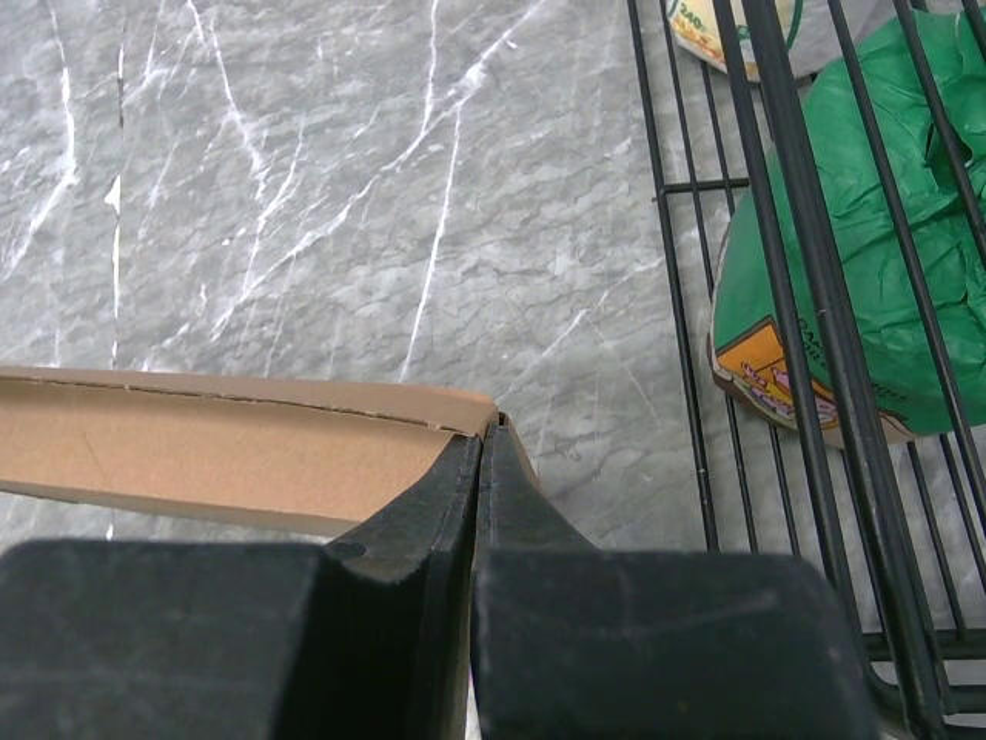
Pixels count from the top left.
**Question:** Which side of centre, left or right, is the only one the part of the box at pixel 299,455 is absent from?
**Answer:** Right.

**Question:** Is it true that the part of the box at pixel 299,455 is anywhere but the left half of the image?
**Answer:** No.

